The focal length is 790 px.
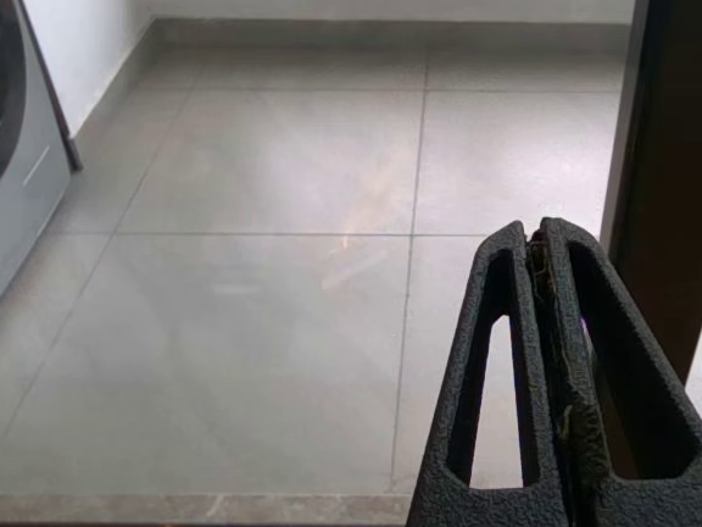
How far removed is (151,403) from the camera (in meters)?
1.363

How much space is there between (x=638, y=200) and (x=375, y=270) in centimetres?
106.5

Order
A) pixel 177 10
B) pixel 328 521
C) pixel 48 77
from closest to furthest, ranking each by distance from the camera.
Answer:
1. pixel 328 521
2. pixel 48 77
3. pixel 177 10

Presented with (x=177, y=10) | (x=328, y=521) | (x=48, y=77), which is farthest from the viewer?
(x=177, y=10)

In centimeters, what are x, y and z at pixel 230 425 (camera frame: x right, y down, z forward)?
(-19.1, 26.3, 132.1)

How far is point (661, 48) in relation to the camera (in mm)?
484

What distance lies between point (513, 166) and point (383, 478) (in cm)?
88.5

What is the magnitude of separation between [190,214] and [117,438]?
57.9 centimetres

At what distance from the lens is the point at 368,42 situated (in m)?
2.297

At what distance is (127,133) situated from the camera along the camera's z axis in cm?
197.8

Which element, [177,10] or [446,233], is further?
[177,10]

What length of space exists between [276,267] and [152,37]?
102.0cm

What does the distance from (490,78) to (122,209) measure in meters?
1.024

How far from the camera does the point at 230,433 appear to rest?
1308 mm

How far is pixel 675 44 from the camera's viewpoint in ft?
1.573

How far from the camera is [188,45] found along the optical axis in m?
2.304

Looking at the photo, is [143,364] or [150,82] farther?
[150,82]

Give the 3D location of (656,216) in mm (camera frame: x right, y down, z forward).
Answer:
(228, -36, 564)

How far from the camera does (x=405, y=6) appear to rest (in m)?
2.372

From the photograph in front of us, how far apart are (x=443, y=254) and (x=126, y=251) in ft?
2.083

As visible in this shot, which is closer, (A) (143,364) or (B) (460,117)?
(A) (143,364)

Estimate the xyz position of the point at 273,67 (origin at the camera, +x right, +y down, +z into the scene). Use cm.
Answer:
(-20.4, -53.6, 221.4)

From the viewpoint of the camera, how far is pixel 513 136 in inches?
75.72
